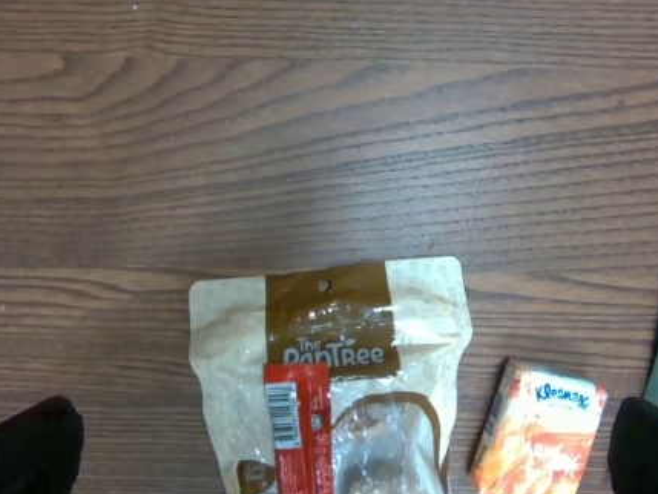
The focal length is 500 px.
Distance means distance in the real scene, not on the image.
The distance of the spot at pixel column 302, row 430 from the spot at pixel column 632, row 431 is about 192 mm.
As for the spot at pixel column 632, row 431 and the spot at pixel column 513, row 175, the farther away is the spot at pixel column 513, row 175.
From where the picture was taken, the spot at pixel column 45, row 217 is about 287 mm away.
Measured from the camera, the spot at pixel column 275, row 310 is 276 mm away.
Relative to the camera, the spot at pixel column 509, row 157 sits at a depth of 288 mm.
